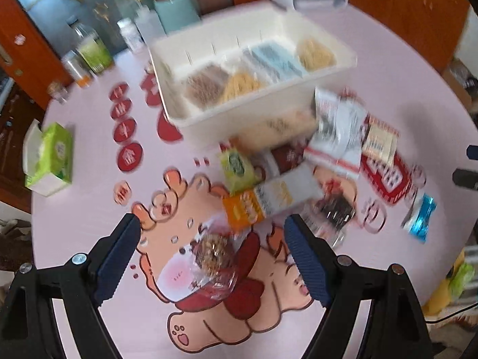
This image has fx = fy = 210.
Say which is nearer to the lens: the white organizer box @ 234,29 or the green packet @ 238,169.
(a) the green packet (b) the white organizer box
a
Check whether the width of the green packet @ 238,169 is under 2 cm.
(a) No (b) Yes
a
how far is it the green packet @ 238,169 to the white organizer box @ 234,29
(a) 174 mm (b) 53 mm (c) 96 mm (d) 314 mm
d
